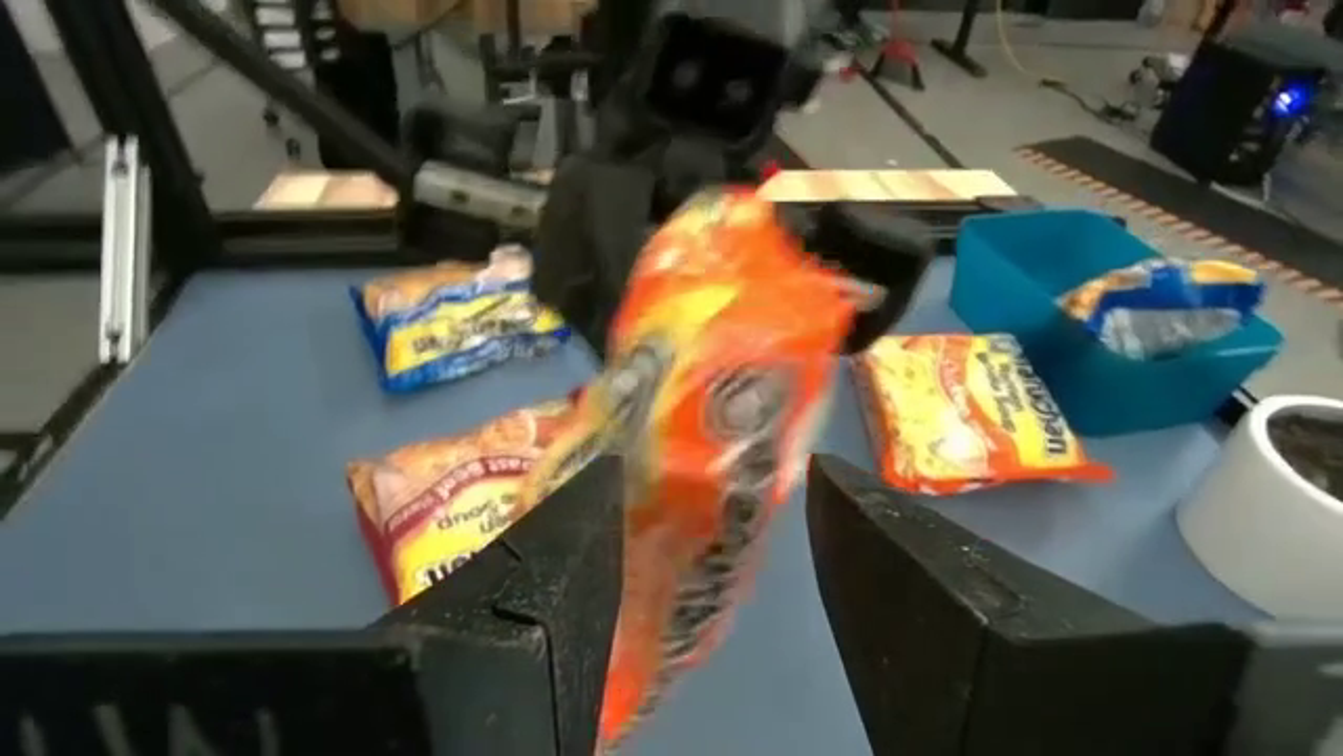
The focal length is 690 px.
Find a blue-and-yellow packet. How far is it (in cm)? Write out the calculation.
Pixel: (1163, 305)
Edge pixels: (1151, 261), (1179, 351)
Size in pixels = √((1179 − 1151)² + (351 − 261)²) = 94 px
Physical size ≈ 5.6 cm
Distance from the camera = focal length × physical size ÷ size in pixels = 690 × 5.6 ÷ 94 = 41.1 cm
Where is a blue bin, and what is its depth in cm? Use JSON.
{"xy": [1033, 253], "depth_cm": 55.3}
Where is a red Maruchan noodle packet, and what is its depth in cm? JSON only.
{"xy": [701, 402], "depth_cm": 11.1}
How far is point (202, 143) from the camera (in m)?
2.445
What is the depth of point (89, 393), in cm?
42.5
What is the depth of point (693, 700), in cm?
29.3
